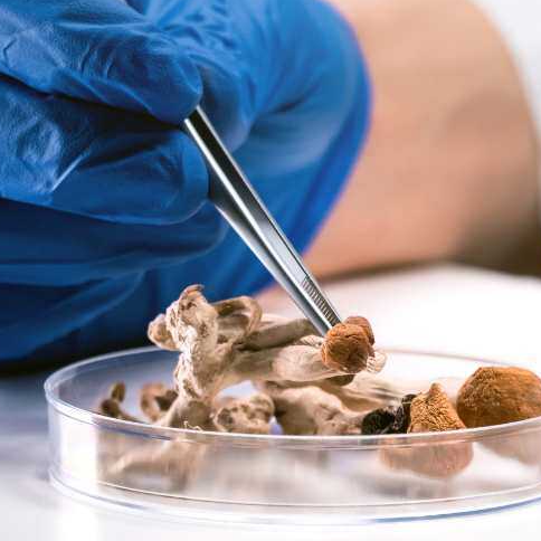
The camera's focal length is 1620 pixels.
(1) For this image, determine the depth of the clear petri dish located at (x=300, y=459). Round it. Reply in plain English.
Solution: The clear petri dish located at (x=300, y=459) has a depth from the camera of 26 centimeters.
